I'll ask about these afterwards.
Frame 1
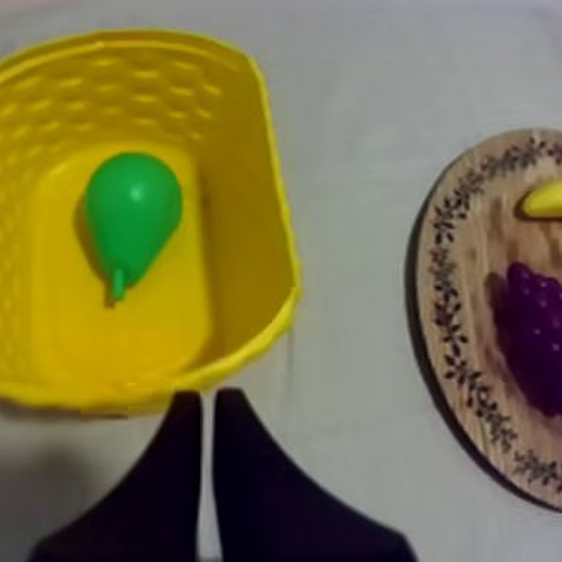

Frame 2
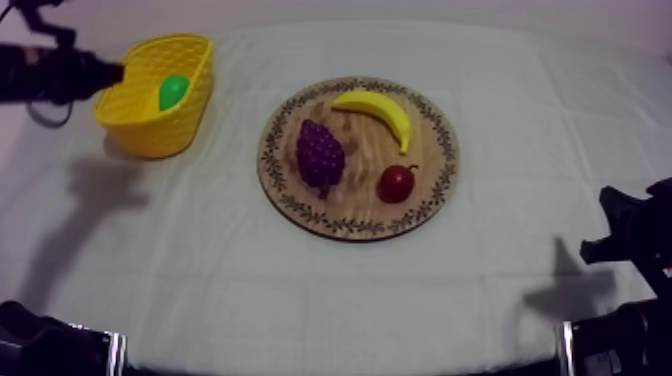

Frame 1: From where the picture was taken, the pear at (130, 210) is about 356mm away.
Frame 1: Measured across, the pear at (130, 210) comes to 60mm.
